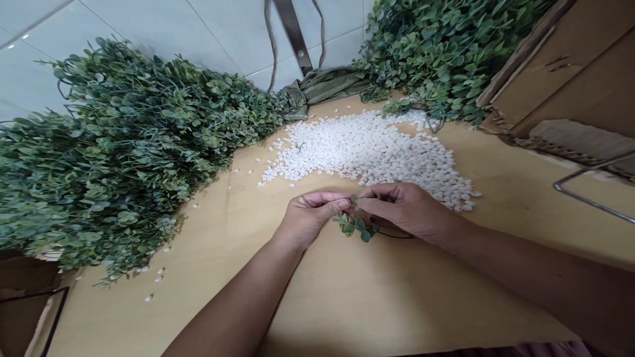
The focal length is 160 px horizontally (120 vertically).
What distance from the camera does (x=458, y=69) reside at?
247mm

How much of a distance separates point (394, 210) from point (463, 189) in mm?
131

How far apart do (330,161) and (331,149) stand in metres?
0.04

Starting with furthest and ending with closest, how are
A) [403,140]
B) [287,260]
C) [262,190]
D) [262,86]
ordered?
1. [262,86]
2. [262,190]
3. [403,140]
4. [287,260]

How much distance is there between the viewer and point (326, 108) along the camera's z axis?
1.330ft

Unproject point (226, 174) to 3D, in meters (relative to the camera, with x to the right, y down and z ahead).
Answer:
(-0.215, -0.014, 0.392)

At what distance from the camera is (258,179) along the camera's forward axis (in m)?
0.33

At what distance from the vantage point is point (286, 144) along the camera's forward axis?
1.189ft

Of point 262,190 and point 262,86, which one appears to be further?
point 262,86

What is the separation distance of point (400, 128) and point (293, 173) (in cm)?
23.0

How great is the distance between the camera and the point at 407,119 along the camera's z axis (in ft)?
0.97

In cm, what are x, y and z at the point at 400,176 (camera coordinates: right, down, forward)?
(12.9, -0.6, 22.8)

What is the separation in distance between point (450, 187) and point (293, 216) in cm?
20.9

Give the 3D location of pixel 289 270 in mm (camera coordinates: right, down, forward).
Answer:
(-27, 142, 183)

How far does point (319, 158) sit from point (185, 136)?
0.30 metres

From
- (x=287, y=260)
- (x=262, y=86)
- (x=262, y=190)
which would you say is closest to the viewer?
(x=287, y=260)

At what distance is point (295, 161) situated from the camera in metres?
0.32

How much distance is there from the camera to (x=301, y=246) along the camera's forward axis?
0.18 metres

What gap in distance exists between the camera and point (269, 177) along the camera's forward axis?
1.047 ft

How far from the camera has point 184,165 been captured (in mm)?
368

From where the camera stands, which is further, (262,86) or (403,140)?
(262,86)

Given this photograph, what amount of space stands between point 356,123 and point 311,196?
237mm
